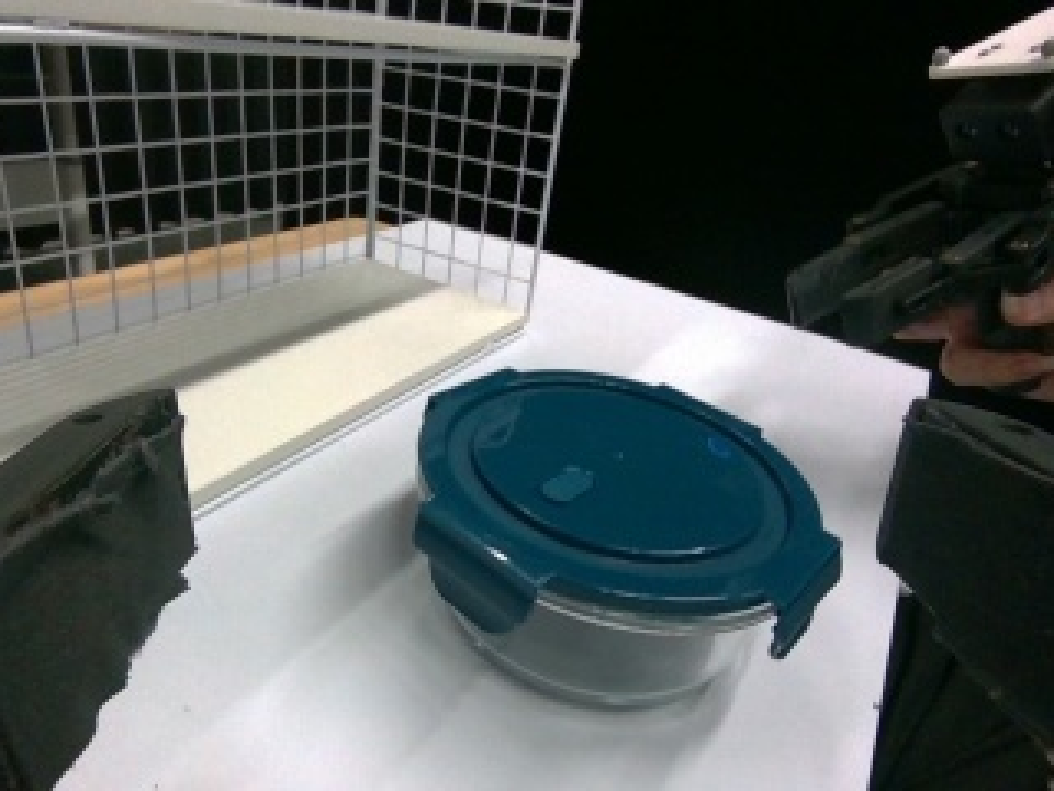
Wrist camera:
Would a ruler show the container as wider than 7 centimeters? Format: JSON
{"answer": true}
